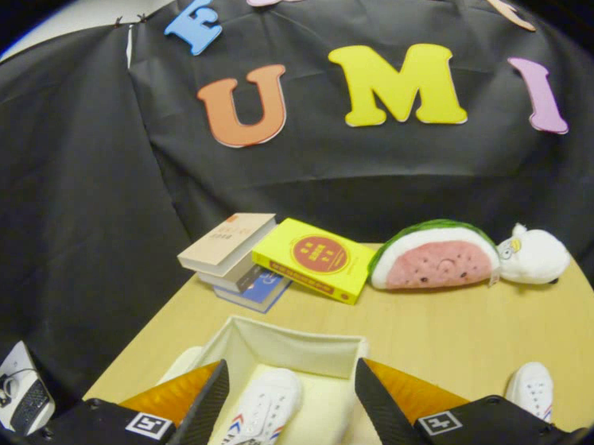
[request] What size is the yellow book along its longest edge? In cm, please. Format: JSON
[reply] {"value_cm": 25.4}
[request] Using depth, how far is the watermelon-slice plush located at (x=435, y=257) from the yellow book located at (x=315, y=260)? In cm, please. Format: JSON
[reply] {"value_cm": 25.6}
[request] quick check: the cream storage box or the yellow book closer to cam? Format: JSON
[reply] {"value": "cream storage box"}
